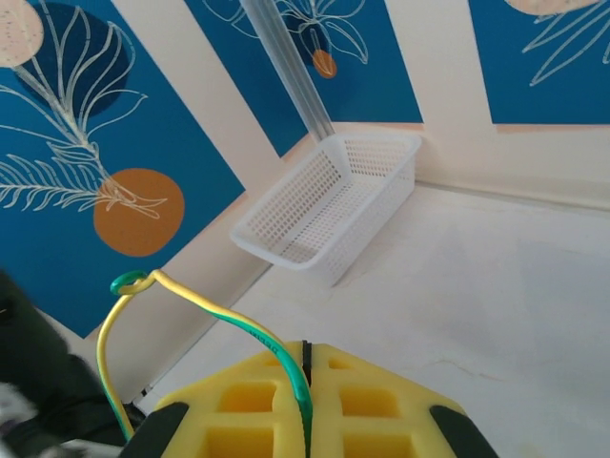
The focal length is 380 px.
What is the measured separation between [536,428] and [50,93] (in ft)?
2.491

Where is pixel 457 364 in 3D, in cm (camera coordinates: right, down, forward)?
(19.1, 16.7, 45.8)

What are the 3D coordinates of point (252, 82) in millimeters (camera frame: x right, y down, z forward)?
(-102, -293, 749)

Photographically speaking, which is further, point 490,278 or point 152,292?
point 152,292

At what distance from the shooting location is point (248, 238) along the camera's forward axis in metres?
0.747

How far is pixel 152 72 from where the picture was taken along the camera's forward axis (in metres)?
0.635

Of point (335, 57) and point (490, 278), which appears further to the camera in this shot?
point (335, 57)

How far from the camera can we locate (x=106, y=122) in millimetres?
609

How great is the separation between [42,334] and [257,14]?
70.4 centimetres

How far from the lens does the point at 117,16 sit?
23.09 inches

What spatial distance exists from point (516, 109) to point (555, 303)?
10.55 inches

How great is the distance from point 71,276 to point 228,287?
0.950ft

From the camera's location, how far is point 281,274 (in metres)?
0.743

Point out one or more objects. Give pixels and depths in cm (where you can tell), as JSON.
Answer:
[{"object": "green-and-yellow cable", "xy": [225, 316]}, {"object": "empty white basket", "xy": [334, 205], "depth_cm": 82.8}]

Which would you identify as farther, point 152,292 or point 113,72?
point 152,292

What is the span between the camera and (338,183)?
0.865 metres

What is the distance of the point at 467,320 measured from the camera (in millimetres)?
494

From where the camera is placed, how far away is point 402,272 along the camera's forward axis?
60.3cm
